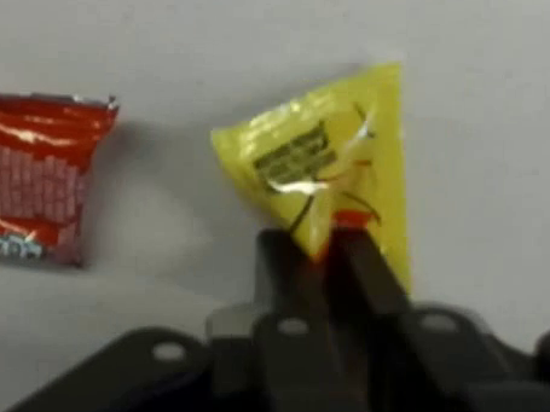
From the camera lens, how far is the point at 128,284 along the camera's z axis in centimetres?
17.9

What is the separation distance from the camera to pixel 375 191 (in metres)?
0.165

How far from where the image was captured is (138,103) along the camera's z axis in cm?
16.4

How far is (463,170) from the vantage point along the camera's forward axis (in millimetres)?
173

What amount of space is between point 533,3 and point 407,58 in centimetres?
2.3

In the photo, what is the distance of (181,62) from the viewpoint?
0.528 feet

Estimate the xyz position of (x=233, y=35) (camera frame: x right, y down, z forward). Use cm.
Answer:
(-0.8, -3.1, 16.0)

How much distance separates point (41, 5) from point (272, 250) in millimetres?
61

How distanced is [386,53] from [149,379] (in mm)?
79

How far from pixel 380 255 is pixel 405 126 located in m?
0.027

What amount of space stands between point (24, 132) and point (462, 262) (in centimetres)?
8.9

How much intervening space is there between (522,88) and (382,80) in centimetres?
2.7

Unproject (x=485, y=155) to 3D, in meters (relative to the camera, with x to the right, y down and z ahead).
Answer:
(0.039, -0.010, 0.173)

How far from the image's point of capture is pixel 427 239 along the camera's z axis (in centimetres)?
17.9

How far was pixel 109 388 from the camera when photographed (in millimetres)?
110

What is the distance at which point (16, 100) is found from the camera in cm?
15.2

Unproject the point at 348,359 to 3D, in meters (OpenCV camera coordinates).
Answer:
(0.011, 0.024, 0.144)

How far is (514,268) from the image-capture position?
18.3 centimetres
